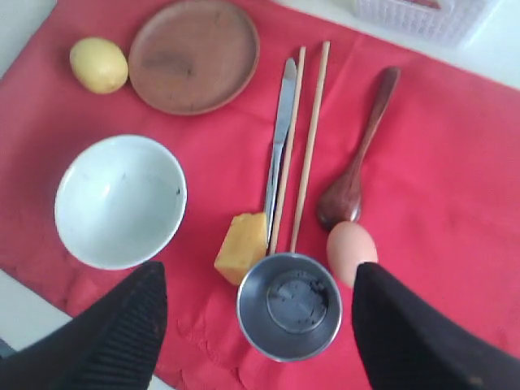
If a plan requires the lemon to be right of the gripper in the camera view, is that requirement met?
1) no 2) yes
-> 1
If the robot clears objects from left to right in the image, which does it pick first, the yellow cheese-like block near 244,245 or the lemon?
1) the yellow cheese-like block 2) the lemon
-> 2
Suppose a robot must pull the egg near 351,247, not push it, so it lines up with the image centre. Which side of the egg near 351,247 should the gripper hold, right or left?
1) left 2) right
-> 1
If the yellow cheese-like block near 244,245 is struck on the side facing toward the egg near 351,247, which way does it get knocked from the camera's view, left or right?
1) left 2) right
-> 1
